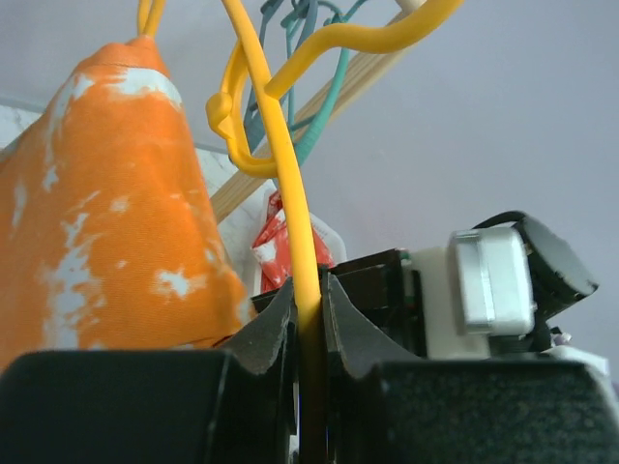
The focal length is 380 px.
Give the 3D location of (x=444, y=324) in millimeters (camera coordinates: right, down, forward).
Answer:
(62, 43, 180)

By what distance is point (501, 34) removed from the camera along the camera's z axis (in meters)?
0.825

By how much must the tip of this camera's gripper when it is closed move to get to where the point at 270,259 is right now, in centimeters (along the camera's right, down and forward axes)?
(-7.8, 2.7, 52.7)

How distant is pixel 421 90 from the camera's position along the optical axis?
0.928 metres

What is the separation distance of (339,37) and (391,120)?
2.959 ft

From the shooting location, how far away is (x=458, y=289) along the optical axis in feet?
0.530

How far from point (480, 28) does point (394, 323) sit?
89.9 centimetres

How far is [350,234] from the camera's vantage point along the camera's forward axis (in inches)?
40.82

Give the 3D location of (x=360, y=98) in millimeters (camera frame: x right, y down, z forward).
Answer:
(122, -367, 1022)

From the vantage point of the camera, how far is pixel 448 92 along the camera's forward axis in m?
0.891

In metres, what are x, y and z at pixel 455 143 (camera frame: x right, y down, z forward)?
(0.327, -0.211, 0.882)

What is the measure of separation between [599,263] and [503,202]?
212mm

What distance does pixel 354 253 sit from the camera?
1.031 m

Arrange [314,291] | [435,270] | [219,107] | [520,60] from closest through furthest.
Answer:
[314,291] → [219,107] → [435,270] → [520,60]

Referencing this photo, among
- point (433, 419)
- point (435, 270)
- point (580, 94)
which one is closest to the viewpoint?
point (433, 419)

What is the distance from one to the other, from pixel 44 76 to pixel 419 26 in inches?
30.32

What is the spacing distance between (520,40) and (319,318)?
93.1 centimetres

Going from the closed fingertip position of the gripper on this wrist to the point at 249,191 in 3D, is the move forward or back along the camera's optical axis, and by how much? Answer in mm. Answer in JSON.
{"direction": "forward", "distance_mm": 524}

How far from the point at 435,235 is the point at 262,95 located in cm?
82.8

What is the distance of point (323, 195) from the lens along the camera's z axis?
108.7cm

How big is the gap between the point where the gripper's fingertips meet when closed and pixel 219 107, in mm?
79

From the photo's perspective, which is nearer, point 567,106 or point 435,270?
point 435,270

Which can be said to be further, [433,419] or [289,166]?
[289,166]

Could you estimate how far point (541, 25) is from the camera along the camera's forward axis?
30.77 inches

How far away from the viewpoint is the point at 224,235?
841mm

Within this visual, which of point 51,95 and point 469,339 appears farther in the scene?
point 51,95

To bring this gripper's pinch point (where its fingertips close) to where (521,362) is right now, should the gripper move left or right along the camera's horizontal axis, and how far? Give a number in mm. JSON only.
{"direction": "right", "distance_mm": 20}
